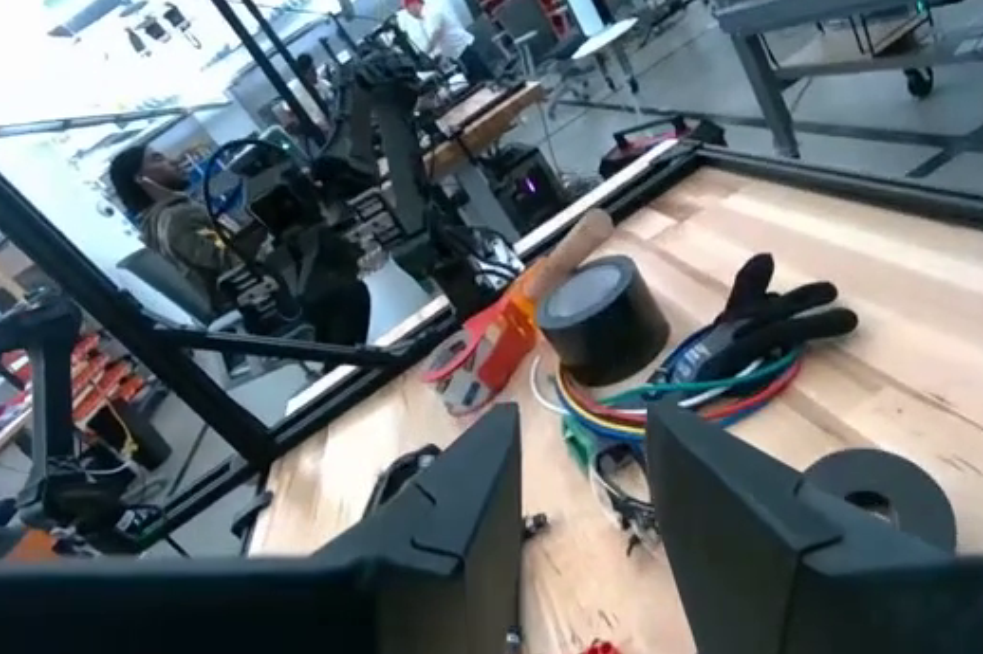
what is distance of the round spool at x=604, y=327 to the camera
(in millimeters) 528 millimeters.
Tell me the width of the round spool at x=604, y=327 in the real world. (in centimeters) 9.6 centimeters.
